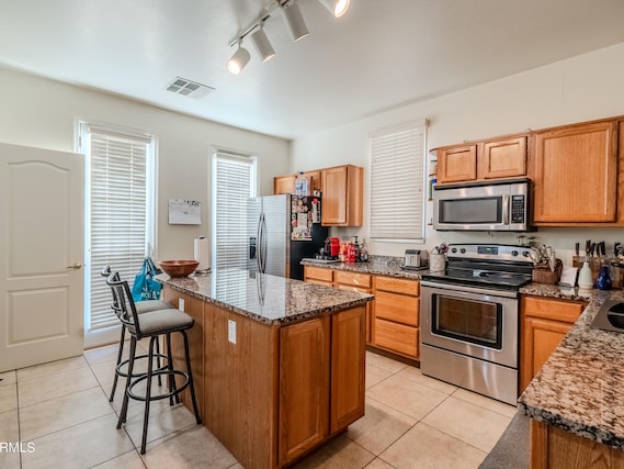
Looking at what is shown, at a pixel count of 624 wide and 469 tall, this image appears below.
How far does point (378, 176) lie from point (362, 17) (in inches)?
86.5

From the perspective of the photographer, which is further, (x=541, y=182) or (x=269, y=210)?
(x=269, y=210)

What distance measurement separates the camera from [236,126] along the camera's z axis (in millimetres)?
4854

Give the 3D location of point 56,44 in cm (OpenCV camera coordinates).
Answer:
(-212, -158, 267)

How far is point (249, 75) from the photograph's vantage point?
319cm

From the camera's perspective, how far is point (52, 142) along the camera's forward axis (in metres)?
3.36

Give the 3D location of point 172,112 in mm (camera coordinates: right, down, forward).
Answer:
(-1820, -1590, 4230)

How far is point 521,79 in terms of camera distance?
3156mm

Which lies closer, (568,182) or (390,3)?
(390,3)

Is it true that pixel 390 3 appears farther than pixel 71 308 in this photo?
No

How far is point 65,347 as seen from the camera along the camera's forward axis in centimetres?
335

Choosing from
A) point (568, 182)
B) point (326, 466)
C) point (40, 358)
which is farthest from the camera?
point (40, 358)

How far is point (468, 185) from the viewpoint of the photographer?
3141 mm

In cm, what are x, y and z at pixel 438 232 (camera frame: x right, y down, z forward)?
(143, -3, 372)

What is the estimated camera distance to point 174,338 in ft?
8.53

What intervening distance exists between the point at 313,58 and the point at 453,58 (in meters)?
1.23

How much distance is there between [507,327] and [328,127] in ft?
11.5

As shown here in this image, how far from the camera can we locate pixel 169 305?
8.50 feet

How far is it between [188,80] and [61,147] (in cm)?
154

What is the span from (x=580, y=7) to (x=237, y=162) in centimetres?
407

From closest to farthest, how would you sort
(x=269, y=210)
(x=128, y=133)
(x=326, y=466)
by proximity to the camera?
(x=326, y=466)
(x=128, y=133)
(x=269, y=210)

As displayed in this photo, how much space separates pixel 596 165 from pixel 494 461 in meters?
2.36

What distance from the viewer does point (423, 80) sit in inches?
130
